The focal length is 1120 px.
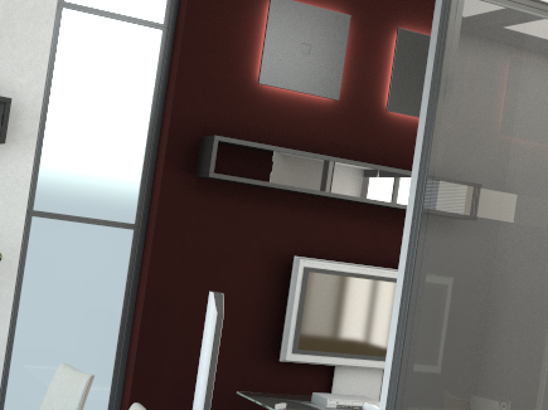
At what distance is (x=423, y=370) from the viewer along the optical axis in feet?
13.0

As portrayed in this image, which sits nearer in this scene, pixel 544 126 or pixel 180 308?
pixel 544 126

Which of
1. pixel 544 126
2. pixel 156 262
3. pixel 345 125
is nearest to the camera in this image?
pixel 544 126

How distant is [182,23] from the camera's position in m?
8.38

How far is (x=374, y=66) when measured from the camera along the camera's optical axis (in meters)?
8.93

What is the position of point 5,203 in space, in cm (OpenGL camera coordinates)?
(-181, 1, -790)

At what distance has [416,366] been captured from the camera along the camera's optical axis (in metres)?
4.03

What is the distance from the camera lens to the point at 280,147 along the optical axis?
832cm

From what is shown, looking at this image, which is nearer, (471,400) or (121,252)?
(471,400)

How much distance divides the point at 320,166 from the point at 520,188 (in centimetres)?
491

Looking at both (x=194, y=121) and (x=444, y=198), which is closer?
(x=444, y=198)

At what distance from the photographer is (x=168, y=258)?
8331 mm

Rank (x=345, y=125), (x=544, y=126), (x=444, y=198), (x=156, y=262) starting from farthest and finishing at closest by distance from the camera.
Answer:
(x=345, y=125), (x=156, y=262), (x=444, y=198), (x=544, y=126)

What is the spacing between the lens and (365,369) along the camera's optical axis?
8.89 meters

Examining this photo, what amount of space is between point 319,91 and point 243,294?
1675 millimetres

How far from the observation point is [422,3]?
9084 mm

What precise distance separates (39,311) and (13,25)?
78.8 inches

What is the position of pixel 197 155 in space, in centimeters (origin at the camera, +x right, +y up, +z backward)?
(-56, 37, -840)

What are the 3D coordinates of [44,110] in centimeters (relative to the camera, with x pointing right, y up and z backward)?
(-160, 67, -819)

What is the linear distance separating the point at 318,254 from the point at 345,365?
2.93ft

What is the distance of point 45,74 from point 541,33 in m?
5.01

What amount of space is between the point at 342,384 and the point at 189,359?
1252mm

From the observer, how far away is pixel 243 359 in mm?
8573
